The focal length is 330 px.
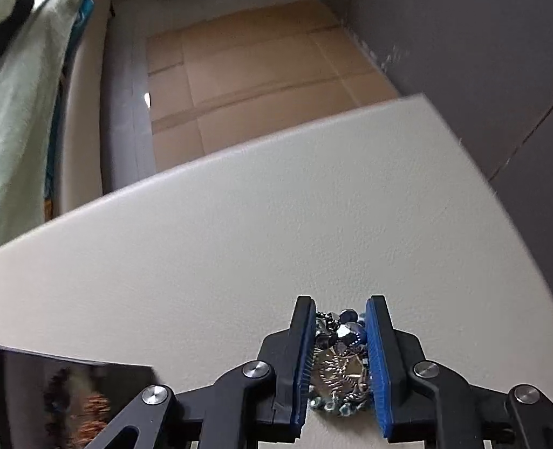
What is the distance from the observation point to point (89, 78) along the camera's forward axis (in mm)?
704

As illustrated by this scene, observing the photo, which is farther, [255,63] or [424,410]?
[255,63]

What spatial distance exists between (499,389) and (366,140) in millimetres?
214

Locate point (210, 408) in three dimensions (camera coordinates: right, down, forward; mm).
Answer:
(-18, 44, 71)

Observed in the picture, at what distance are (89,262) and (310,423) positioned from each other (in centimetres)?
19.1

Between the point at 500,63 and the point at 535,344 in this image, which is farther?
the point at 500,63

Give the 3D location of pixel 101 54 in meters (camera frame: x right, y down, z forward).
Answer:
(-0.582, -0.521, 0.851)

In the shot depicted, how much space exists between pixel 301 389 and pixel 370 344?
0.098 ft

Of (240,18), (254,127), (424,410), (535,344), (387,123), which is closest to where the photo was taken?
(424,410)

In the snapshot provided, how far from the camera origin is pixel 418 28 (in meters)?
0.662

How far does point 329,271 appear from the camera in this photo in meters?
0.213

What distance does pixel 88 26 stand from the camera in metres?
0.723

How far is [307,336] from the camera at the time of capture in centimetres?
10.3

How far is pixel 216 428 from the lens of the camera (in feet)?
0.212

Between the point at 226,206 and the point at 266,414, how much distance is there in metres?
0.176

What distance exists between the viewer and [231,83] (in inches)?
35.61

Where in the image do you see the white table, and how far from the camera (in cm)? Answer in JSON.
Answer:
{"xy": [228, 234], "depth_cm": 22.8}

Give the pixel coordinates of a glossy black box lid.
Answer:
(61, 406)

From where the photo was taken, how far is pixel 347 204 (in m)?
0.231
